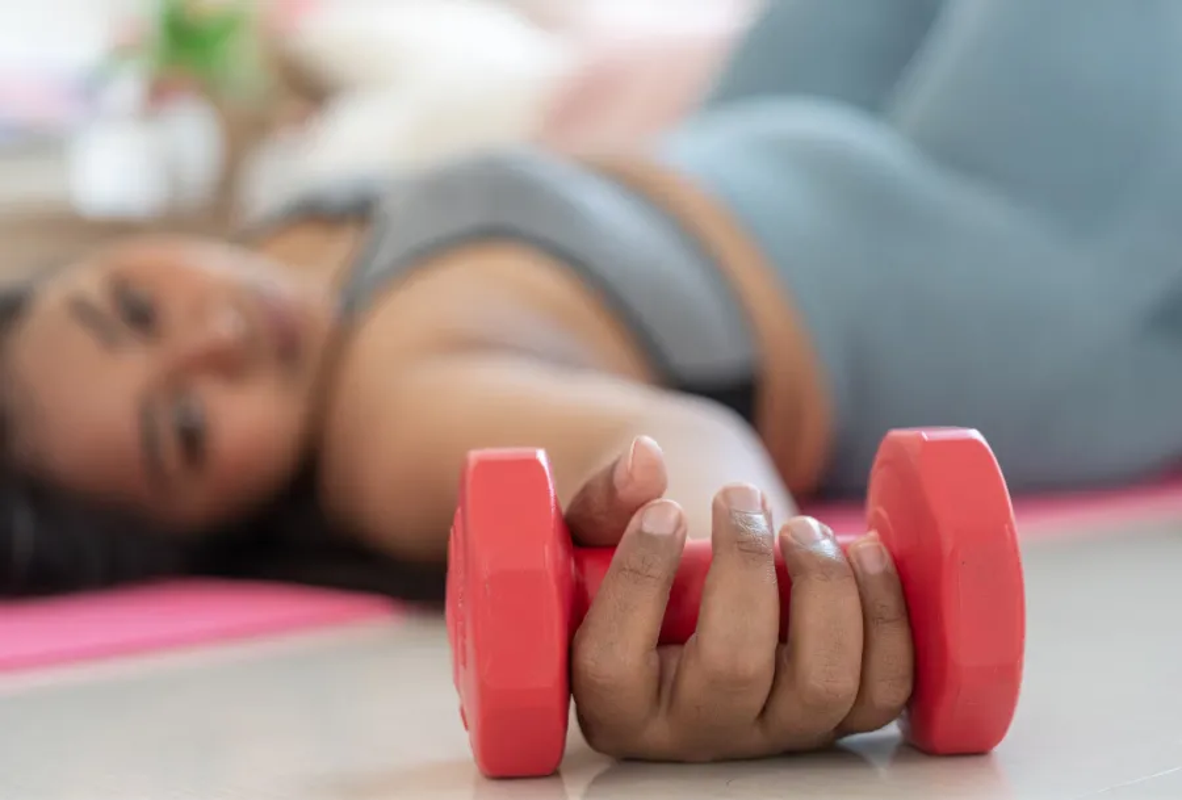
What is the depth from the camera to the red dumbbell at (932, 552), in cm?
70.9
